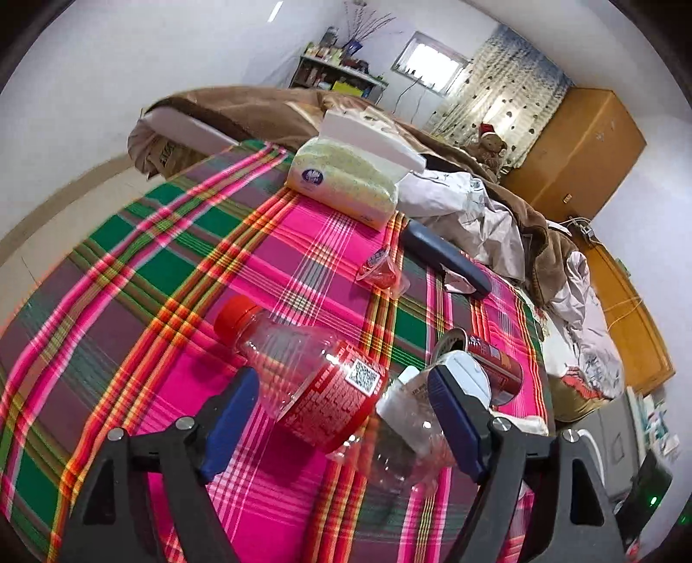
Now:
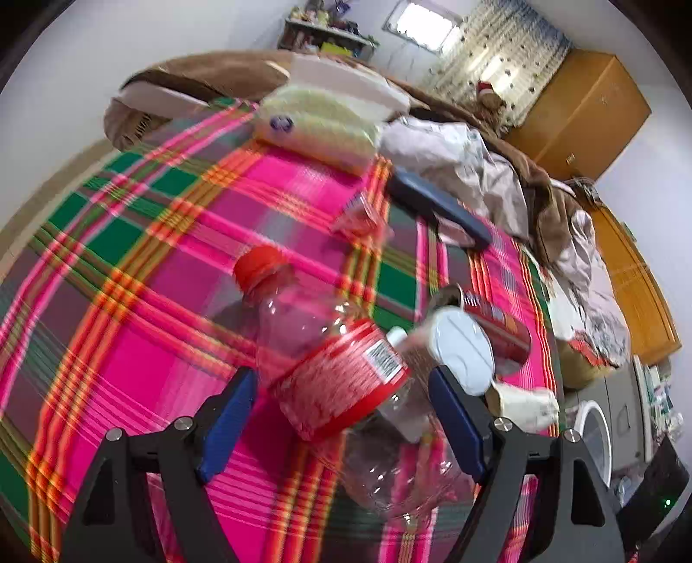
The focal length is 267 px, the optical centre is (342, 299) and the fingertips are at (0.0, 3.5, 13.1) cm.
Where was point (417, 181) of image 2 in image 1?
[427, 234]
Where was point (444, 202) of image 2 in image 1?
[450, 254]
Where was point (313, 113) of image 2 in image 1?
[340, 168]
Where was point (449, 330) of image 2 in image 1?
[453, 366]
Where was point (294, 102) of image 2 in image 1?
[324, 156]
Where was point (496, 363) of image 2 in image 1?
[492, 394]
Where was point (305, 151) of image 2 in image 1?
[332, 203]
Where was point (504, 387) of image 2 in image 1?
[499, 414]
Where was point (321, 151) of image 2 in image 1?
[346, 204]
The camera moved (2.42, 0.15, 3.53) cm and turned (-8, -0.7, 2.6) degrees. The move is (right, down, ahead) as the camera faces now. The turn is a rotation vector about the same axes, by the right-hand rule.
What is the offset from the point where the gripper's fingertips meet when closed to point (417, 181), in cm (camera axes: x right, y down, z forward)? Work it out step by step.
Match in image 1: (427, 234)
Lens distortion: too large to triangulate
Depth by eye ≈ 27.4 cm
Right of the camera ≈ 8.5 cm
Down from the camera ≈ -13.4 cm
From the fingertips = (right, down, depth) - fingertips = (8.5, -13.4, 27.4) - (0.0, 3.5, 13.1) = (8.5, -16.9, 14.3) cm
Between the fingers? no
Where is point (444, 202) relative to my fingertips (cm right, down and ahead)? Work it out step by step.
Match in image 1: (450, 254)
Lens distortion: too large to triangulate
Depth by eye ≈ 27.5 cm
Right of the camera ≈ 11.7 cm
Down from the camera ≈ -11.0 cm
From the fingertips = (right, down, depth) - fingertips = (11.7, -11.0, 27.5) - (0.0, 3.5, 13.1) = (11.7, -14.5, 14.4) cm
Between the fingers? no
